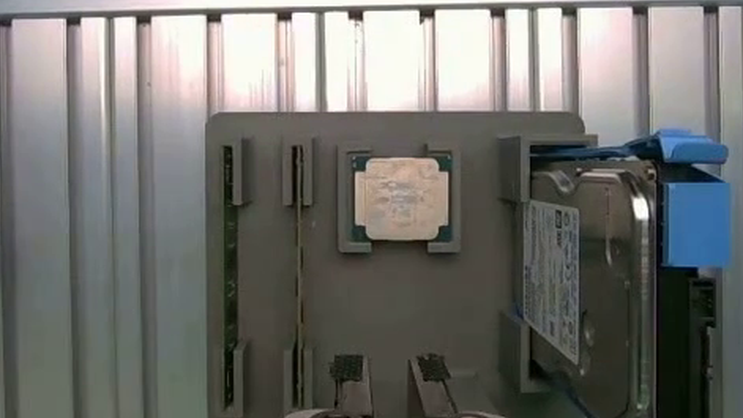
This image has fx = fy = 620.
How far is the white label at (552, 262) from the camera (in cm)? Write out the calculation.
Actual size ≈ 6.1 cm
Edges: (552, 204), (552, 344)
Size in pixels = 344 - 204 = 140 px
Depth = focal length * actual size / size in pixels = 620 * 6.1 / 140 = 27.0 cm
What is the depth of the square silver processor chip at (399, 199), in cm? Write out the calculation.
Actual size ≈ 4.8 cm
Edges: (355, 199), (448, 199)
Size in pixels = 448 - 355 = 93 px
Depth = focal length * actual size / size in pixels = 620 * 4.8 / 93 = 32.0 cm
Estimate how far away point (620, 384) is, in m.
0.207
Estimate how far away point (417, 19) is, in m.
0.345
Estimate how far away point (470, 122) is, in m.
0.338
